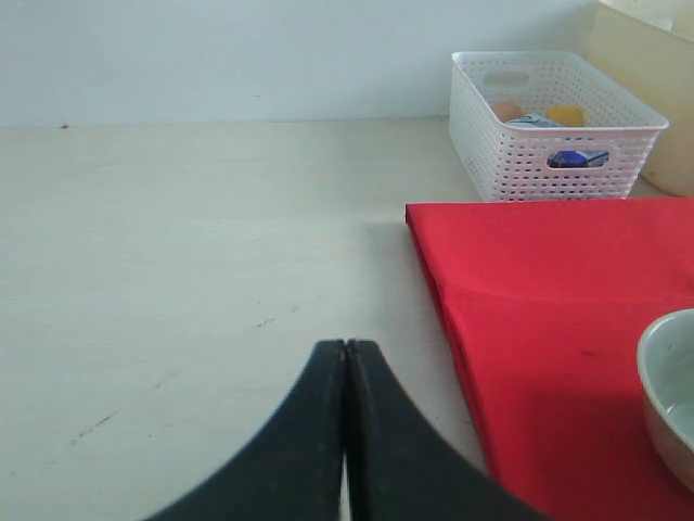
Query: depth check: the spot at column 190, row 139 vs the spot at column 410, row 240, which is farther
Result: the spot at column 190, row 139
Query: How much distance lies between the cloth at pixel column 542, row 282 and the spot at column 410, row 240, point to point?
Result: 0.117 m
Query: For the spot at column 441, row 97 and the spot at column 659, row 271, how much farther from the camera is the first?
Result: 0.272 m
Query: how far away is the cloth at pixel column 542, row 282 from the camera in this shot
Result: 0.399 m
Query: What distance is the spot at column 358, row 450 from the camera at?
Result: 0.087 m
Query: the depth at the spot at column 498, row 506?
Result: 0.061 m
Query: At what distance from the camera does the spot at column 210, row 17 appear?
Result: 0.598 m
